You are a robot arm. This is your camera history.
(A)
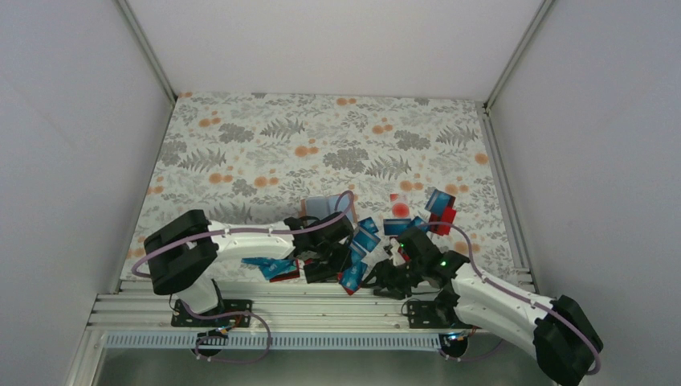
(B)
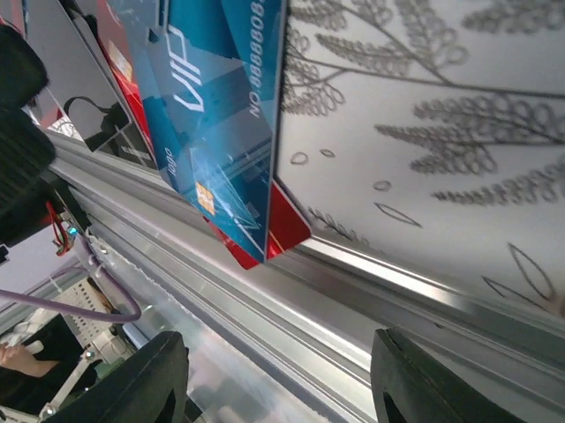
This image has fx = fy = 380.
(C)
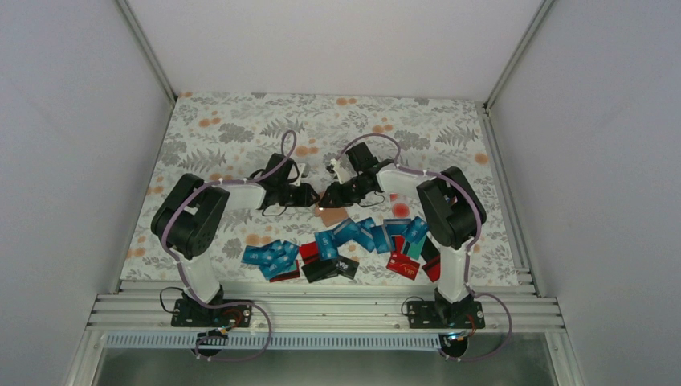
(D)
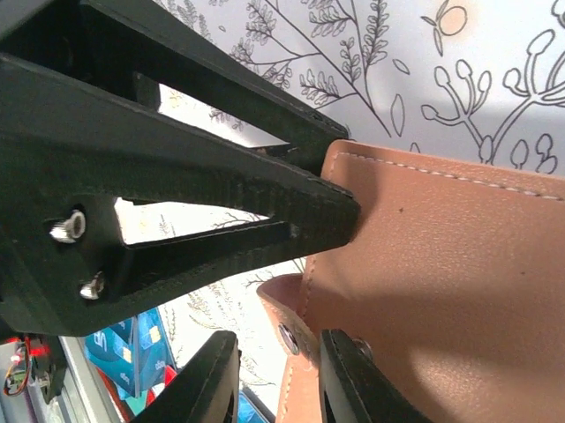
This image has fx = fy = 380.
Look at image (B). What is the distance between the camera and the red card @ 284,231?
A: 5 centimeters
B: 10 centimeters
B
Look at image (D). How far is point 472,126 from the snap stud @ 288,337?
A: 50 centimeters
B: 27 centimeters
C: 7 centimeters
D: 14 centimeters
C
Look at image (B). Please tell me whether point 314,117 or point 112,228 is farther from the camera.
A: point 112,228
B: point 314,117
A
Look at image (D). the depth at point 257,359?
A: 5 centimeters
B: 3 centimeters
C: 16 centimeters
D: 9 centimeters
C
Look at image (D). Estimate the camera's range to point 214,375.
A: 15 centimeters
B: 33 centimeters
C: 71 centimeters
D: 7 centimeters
D
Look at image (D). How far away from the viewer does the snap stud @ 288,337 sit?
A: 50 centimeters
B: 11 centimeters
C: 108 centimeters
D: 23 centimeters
B
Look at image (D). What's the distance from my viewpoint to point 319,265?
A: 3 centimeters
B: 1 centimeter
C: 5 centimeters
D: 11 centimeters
D
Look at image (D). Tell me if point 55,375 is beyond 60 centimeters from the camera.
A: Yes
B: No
B
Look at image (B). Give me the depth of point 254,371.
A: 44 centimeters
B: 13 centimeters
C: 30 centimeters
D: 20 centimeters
D
